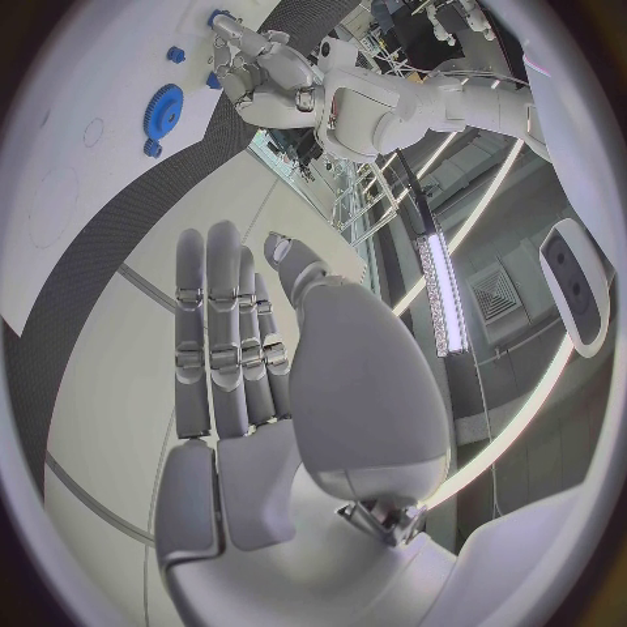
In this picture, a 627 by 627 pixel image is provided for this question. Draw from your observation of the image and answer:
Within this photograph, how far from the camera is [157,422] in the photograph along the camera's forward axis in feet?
2.384

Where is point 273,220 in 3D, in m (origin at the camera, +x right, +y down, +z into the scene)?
(-0.244, -0.540, 1.196)

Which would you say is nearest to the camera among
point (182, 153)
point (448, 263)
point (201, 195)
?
point (182, 153)

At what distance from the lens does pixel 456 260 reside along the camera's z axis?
2.071m

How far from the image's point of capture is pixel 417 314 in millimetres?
2176

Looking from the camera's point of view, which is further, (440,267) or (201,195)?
(201,195)

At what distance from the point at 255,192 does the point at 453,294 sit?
1243 mm

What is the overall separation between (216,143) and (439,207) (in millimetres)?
3818

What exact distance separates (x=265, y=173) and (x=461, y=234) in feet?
6.145

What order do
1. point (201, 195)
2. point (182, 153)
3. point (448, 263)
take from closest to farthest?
point (182, 153) → point (448, 263) → point (201, 195)

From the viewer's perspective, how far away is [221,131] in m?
0.297

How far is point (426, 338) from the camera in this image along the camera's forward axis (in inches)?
77.52

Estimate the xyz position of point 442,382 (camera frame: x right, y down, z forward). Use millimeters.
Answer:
(1568, 639, 1648)

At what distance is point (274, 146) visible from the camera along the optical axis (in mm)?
1445

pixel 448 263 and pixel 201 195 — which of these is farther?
pixel 201 195

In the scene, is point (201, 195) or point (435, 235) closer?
point (435, 235)

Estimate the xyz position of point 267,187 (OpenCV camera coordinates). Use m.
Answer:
(-0.292, -0.731, 1.138)

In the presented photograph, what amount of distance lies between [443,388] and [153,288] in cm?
258.7

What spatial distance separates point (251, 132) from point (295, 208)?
794 mm

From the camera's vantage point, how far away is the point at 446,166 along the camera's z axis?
233.9 cm

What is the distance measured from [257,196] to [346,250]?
0.796m

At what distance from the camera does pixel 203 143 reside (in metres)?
0.263

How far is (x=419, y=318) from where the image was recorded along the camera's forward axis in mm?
2125
